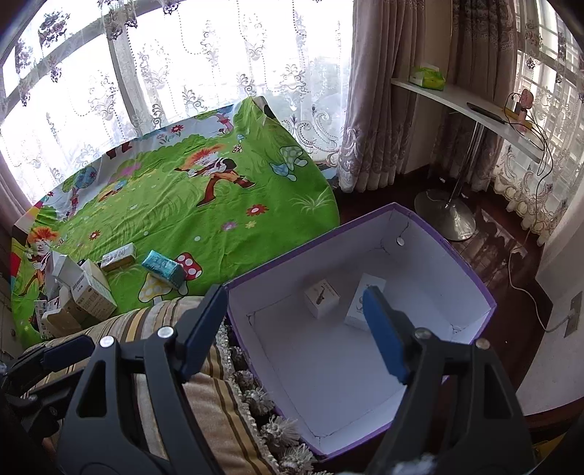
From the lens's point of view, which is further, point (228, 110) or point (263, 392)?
point (228, 110)

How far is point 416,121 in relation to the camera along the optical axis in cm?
101.5

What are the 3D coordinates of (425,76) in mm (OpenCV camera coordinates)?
(514, -593, 629)

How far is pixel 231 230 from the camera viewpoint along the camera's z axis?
0.343m

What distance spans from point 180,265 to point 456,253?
0.394m

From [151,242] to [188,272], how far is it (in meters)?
0.117

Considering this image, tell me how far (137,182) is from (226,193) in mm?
318

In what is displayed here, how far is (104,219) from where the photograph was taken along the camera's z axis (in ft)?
1.315

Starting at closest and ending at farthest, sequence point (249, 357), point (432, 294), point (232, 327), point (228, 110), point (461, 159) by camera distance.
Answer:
1. point (249, 357)
2. point (232, 327)
3. point (432, 294)
4. point (228, 110)
5. point (461, 159)

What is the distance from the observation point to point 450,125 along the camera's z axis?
1.114m

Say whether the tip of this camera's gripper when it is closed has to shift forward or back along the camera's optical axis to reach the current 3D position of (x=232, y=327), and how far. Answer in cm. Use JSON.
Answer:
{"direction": "forward", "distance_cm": 10.3}

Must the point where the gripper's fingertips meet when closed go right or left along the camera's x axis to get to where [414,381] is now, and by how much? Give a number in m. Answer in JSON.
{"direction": "right", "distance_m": 0.035}

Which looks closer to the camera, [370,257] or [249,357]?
[249,357]

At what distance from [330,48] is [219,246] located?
92.2 centimetres

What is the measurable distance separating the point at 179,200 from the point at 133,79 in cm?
57.3

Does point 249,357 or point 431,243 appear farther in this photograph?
point 431,243

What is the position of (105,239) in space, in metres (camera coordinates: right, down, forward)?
(-0.406, 0.027, 0.353)

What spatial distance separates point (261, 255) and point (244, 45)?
29.80 inches

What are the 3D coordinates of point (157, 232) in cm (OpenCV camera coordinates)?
(-25.0, 1.1, 35.3)

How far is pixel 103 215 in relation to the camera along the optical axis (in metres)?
0.413

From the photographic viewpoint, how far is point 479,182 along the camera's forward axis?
3.623 ft

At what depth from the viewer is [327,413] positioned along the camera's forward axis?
0.764 ft

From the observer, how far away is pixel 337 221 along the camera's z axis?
344 millimetres

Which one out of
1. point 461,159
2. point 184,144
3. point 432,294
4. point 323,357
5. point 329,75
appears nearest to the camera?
point 323,357

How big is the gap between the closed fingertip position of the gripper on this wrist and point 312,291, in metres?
0.216

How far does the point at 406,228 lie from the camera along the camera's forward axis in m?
0.351

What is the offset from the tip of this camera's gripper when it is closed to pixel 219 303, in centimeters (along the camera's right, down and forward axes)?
(-3.8, 0.0, -3.0)
